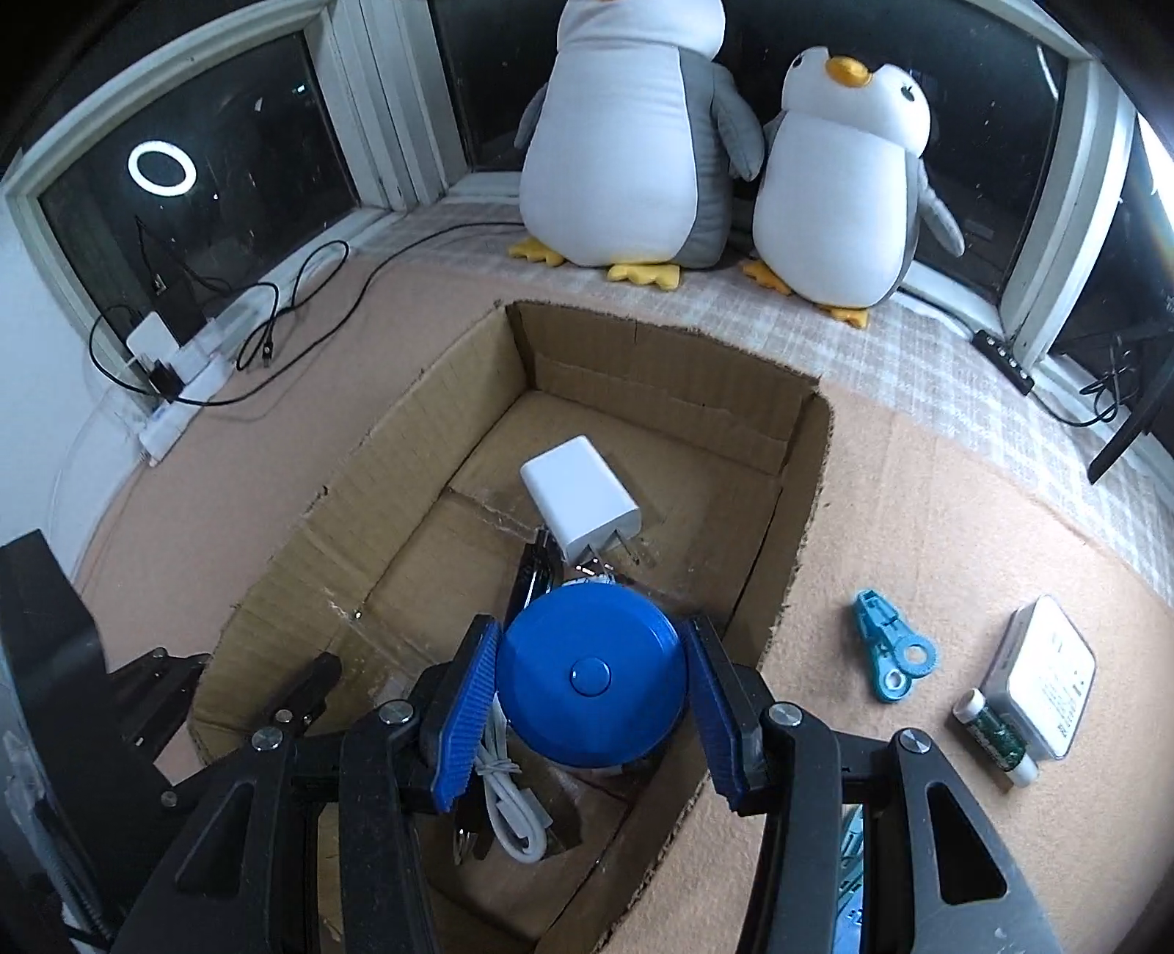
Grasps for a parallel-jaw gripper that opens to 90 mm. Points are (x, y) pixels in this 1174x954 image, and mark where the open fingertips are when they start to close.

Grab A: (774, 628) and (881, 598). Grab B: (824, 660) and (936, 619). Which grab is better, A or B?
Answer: B

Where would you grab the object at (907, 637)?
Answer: [[849, 656], [919, 631]]

